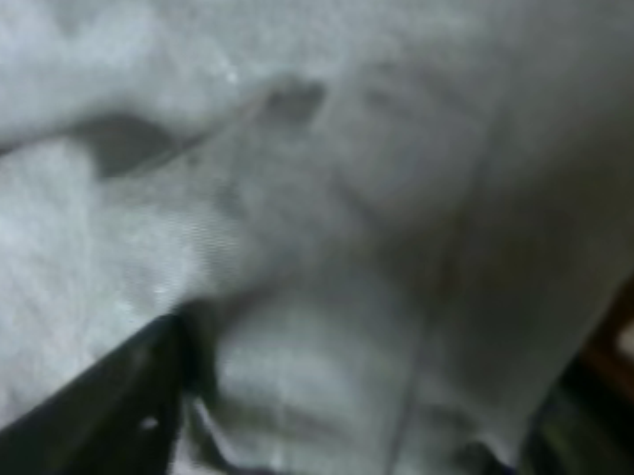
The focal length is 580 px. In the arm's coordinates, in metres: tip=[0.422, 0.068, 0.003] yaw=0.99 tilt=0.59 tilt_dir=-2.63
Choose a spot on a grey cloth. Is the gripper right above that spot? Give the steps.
Grey cloth: pixel (339, 84)
Going straight down, the gripper lands at: (346, 364)
Gap right in the picture ≈ -0.003 m
Gap up in the picture ≈ 0.046 m
Picture right, in the arm's axes = (cos(yaw), sin(yaw)) = (cos(0.99), sin(0.99)) = (0.549, 0.836)
Picture up, in the arm's axes = (-sin(yaw), cos(yaw)) = (-0.836, 0.549)
Move = gap right × picture right + gap up × picture up = -0.003 × (0.549, 0.836) + 0.046 × (-0.836, 0.549) = (-0.040, 0.023) m
Target = tip + move = (0.422, 0.068) + (-0.040, 0.023) = (0.382, 0.091) m
Distance to move = √((-0.040)² + 0.023²) = 0.046 m
Lined up (within 0.02 m)? 0.046 ≥ 0.02, so no
